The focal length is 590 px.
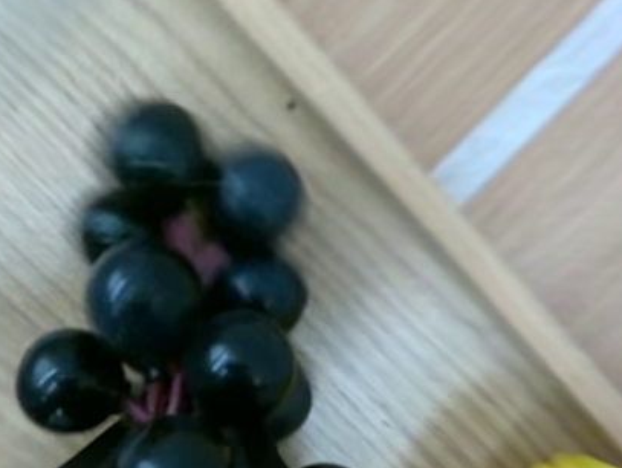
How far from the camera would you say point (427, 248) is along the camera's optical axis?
14.5 centimetres

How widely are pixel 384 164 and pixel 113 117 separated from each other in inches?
2.38

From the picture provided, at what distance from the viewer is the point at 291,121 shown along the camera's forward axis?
13.7cm

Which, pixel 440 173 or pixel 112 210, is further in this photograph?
pixel 440 173

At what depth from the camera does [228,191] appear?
0.373 ft

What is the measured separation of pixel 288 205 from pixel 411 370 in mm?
59

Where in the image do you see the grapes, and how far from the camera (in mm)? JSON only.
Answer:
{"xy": [184, 320], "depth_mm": 102}

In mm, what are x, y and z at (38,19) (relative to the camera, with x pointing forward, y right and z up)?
(127, -59, 47)

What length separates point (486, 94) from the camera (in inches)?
6.01

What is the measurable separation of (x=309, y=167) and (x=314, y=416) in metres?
0.062

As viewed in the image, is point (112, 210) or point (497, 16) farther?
point (497, 16)

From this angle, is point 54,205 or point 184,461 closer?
point 184,461

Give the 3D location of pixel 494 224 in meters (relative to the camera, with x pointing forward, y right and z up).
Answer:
(0.157, 0.047, 0.002)

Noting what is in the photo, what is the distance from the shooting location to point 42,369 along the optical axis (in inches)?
3.96

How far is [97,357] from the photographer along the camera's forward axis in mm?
104

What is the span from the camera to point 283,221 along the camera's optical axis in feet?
0.383

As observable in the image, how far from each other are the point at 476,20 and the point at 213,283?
3.61 inches

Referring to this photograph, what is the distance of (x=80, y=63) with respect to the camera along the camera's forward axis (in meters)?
0.129
